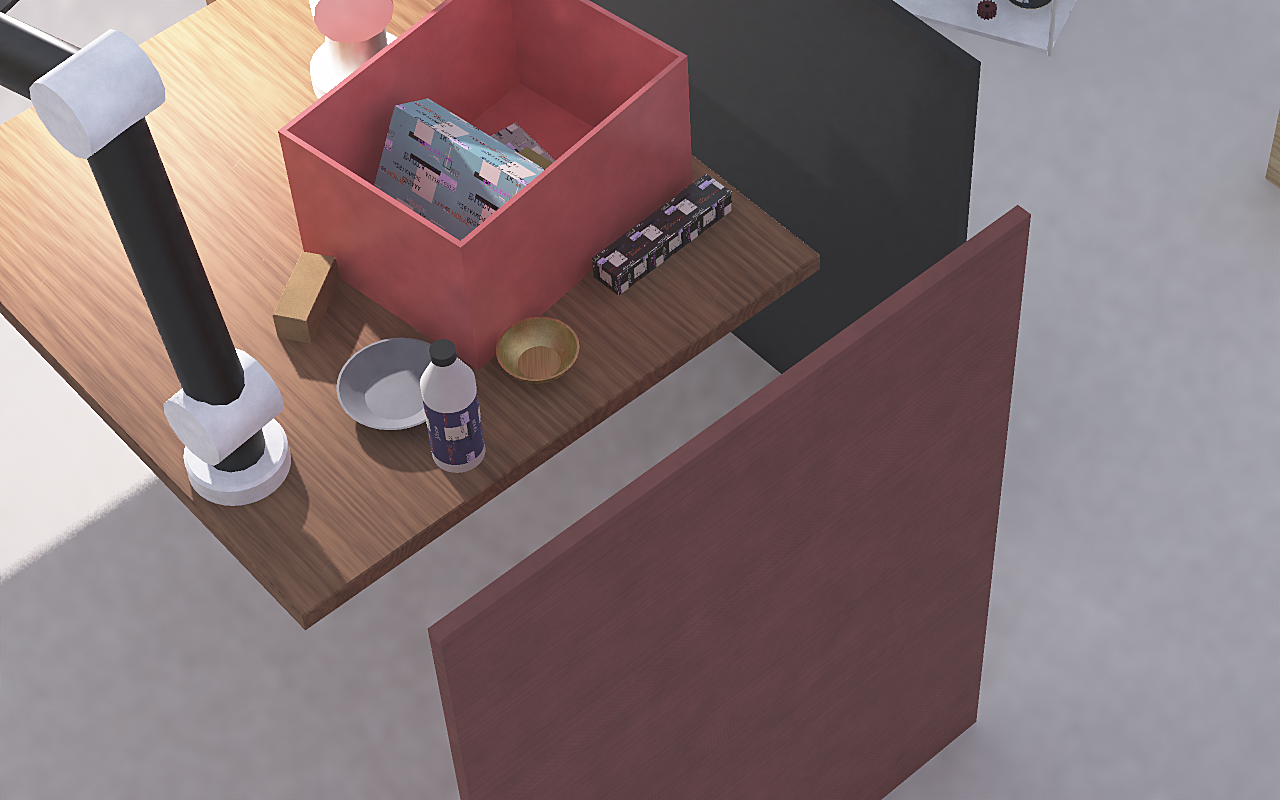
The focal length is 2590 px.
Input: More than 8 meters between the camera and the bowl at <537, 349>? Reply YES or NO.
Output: NO
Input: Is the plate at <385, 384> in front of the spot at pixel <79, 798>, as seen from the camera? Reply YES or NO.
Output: YES
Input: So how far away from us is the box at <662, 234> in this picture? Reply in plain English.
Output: Its depth is about 3.19 meters.
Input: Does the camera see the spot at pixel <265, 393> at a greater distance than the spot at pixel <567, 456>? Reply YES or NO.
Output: NO
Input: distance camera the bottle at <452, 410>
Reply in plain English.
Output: It's 2.93 meters away.
